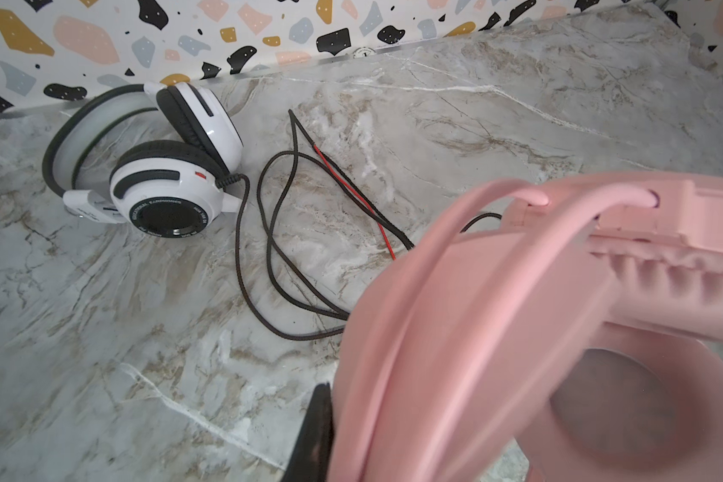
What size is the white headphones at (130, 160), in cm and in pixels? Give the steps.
Real size: about 22.0 cm
Opposite edges: (43, 160), (240, 160)
Size in pixels = 240 - 43 = 197 px
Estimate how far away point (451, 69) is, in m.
0.457
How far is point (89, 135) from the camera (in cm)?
36.4
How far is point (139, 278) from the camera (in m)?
0.313
